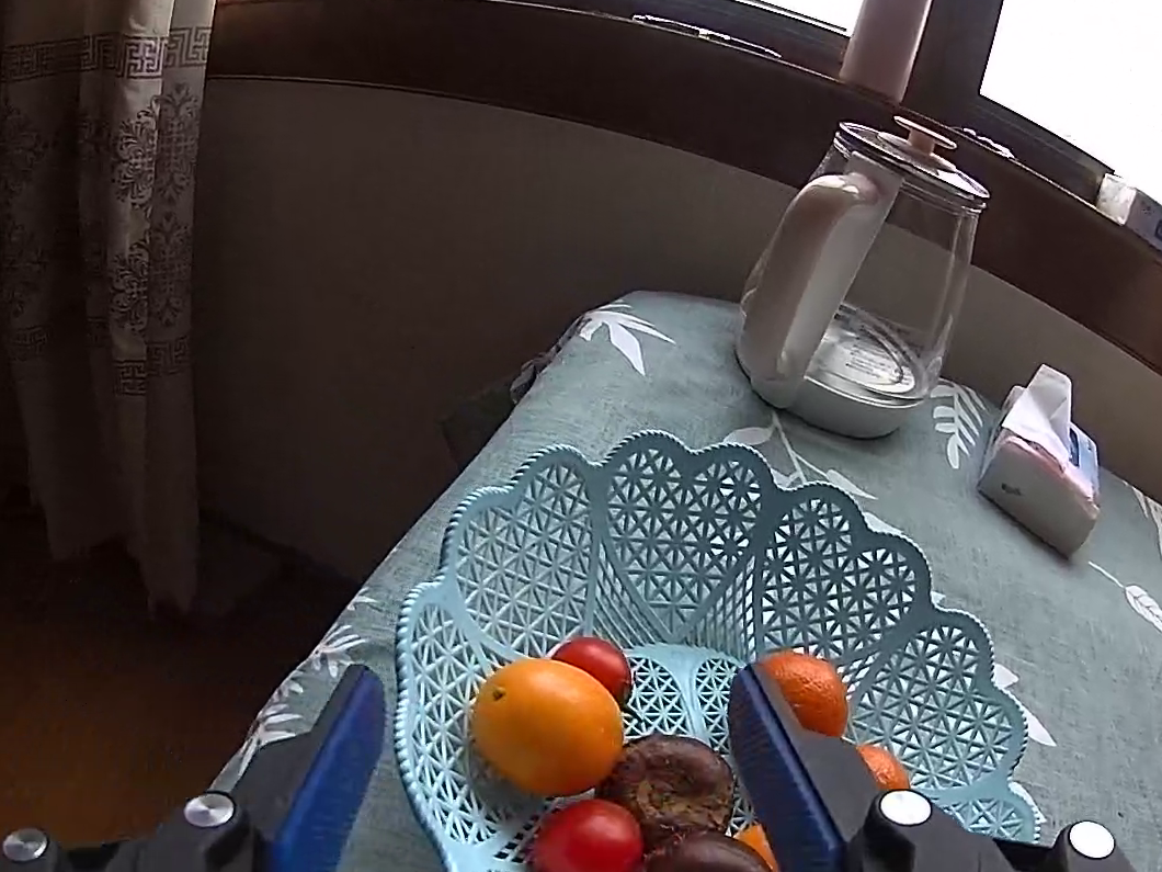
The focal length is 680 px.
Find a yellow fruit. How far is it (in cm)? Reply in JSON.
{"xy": [548, 726], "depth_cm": 16.8}
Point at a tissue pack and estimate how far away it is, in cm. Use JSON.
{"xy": [1041, 464], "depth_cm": 36.6}
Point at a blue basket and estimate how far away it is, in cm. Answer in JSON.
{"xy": [676, 553], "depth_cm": 25.8}
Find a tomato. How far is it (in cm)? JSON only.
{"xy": [585, 854], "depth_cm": 15.4}
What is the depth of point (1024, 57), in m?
0.496
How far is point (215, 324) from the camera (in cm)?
85.8
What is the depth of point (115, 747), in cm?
81.9
